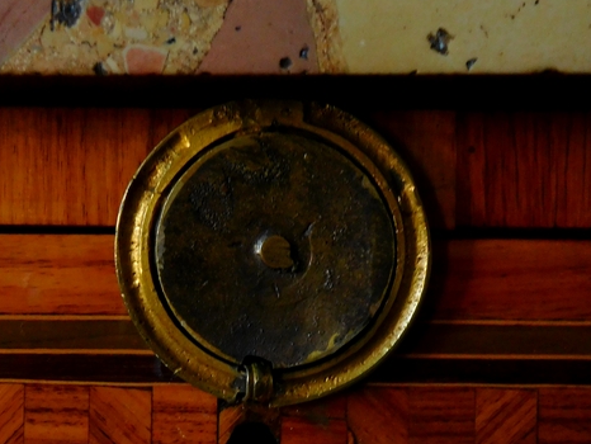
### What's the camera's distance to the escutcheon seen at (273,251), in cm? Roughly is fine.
16 centimetres

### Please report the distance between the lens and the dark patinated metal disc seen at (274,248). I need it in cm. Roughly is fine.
16 centimetres

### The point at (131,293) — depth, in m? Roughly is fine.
0.16 metres

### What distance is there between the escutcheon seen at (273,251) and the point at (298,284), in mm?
8 millimetres

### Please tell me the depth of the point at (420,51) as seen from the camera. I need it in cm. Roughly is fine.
14 centimetres

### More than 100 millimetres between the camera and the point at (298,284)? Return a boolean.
true

